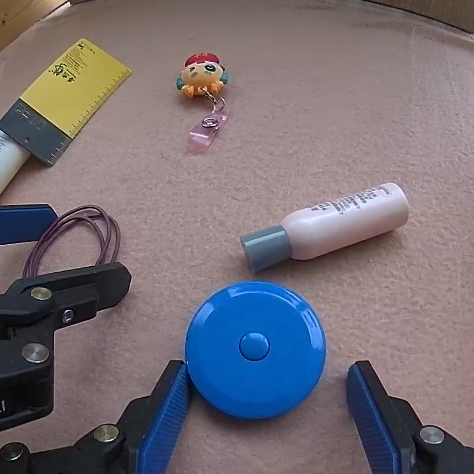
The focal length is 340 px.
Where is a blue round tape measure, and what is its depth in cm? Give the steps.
Pixel: (255, 341)
Endpoints: (185, 349), (326, 349)
Size in the image = 326 - 185 = 141 px
Actual size ≈ 4.7 cm
Depth = focal length × actual size / size in the image = 340 × 4.7 / 141 = 11.3 cm
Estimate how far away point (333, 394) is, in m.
0.12
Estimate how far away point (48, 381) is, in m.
0.07
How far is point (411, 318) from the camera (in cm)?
12.9
